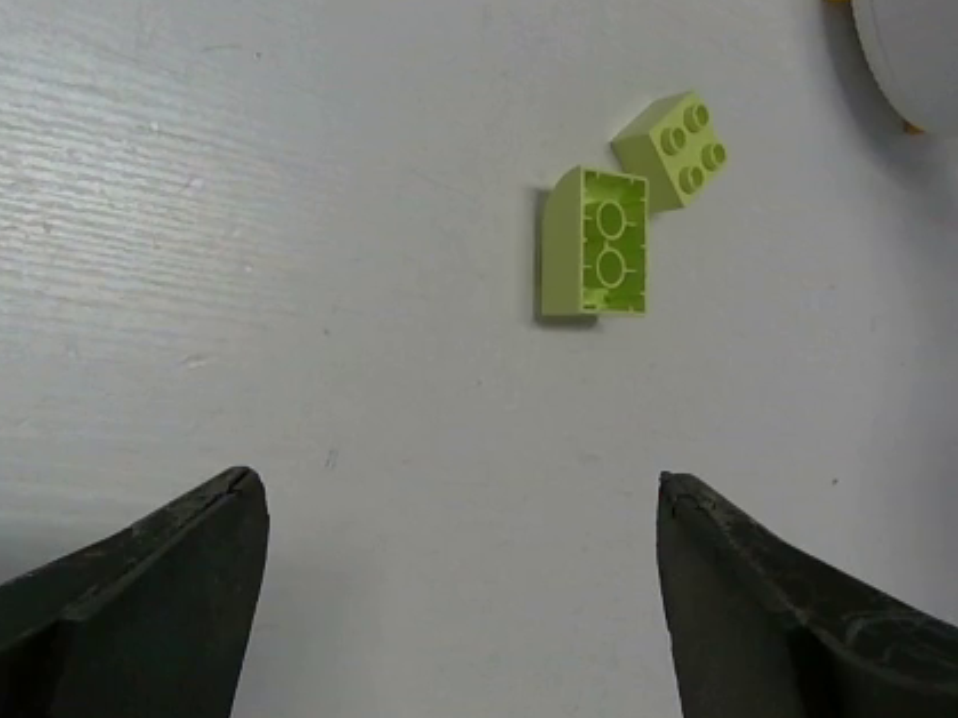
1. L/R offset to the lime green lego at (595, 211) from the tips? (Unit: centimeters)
That's 3.9 centimeters to the right.
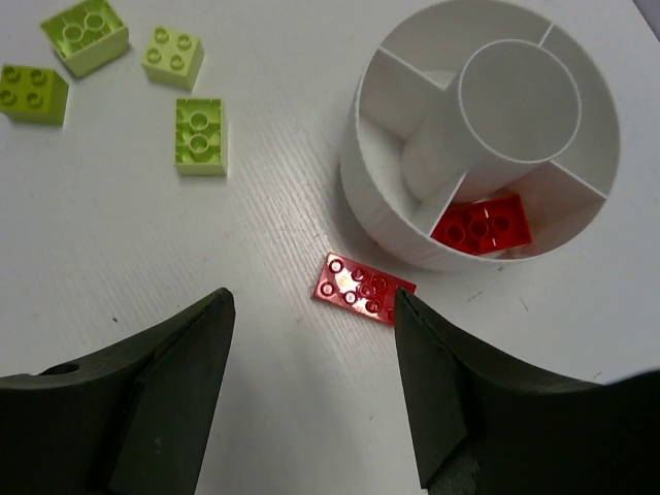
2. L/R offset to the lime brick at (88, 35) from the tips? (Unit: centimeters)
That's 15.9 centimeters to the left.
